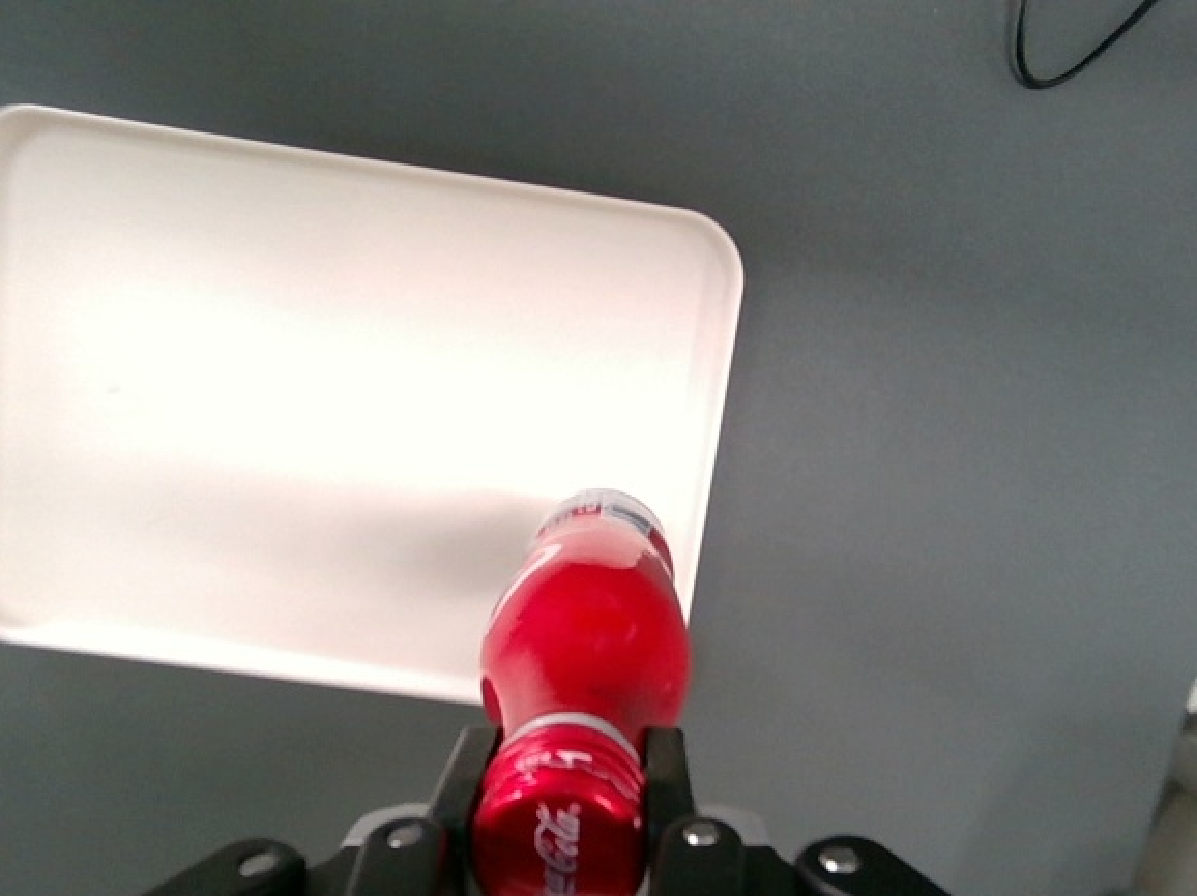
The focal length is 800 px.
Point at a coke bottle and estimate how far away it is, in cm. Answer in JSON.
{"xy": [578, 644], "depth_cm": 16.8}
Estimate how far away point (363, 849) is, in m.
0.105
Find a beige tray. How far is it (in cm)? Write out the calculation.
Pixel: (253, 373)
Endpoints: (279, 677), (360, 160)
Apparent span = sqrt((360 - 279)**2 + (677 - 160)**2) = 523 px
Actual span ~ 26.4 cm
Distance = focal length * actual span / apparent span = 800 * 26.4 / 523 = 40.4 cm
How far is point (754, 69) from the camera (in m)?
0.386
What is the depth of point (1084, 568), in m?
0.436
